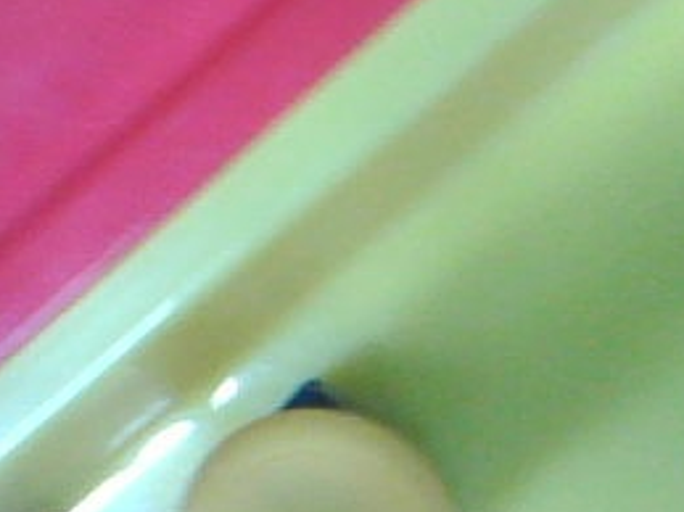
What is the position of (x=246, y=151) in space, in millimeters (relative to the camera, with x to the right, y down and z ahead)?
(-16, -17, 216)

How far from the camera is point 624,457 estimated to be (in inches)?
9.43

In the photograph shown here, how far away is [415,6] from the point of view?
217 millimetres

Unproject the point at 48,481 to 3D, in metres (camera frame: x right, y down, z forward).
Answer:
(-0.052, 0.040, 0.228)

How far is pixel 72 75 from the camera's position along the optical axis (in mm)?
247

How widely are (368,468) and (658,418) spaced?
91 mm

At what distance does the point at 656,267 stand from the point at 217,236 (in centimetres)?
8.1

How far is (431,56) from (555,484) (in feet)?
0.265

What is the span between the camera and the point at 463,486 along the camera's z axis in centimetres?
24.0

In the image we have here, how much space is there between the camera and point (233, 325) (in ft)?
0.760

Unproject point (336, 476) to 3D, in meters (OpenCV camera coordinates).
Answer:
(-0.001, 0.028, 0.165)

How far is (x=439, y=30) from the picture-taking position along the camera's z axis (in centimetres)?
21.7

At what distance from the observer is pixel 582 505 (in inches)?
9.42

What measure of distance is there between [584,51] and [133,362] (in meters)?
0.099

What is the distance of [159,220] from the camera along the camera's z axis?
21.6 cm

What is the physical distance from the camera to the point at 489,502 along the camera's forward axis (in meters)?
0.240
